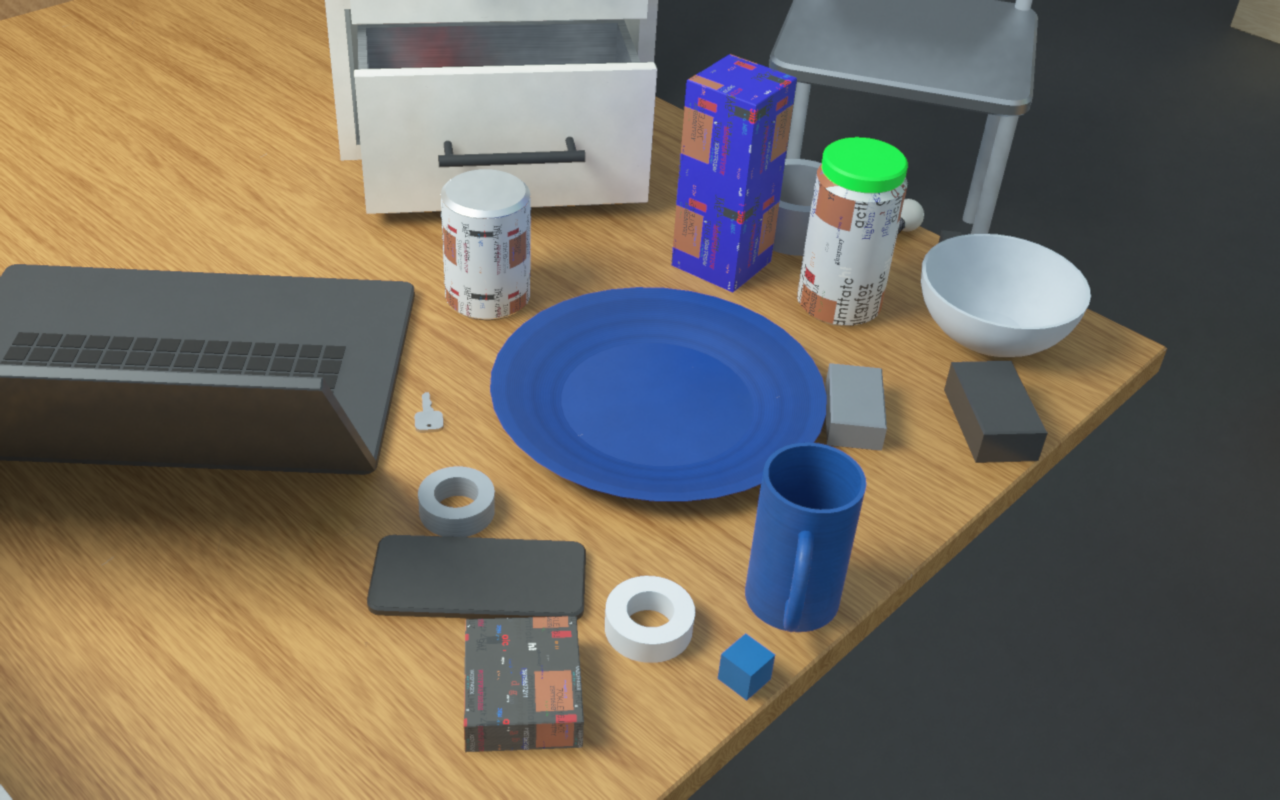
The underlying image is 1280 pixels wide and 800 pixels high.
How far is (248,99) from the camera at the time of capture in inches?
56.31

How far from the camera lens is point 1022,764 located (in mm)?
1731

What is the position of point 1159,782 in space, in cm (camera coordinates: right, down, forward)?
(67.0, 49.3, 172.1)

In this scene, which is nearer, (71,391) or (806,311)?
(71,391)

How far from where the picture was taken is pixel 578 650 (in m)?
0.84

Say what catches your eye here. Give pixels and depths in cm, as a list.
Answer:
- key [428, 417]: 104.4 cm

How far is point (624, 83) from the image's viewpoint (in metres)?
1.20

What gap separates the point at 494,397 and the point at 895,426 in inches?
12.64

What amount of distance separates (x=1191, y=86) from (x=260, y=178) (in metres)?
2.71

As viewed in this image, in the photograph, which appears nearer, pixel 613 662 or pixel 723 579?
pixel 613 662

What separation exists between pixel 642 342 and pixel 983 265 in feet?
1.06

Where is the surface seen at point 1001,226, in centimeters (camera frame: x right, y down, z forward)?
(74.5, -35.7, 275.1)

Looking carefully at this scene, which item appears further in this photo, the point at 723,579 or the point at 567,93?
the point at 567,93

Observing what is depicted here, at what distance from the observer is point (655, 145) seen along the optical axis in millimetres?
1403

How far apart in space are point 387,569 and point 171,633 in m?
0.14

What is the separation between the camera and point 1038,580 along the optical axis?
1985 mm

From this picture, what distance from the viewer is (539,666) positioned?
832 millimetres

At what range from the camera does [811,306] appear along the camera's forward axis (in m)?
1.17
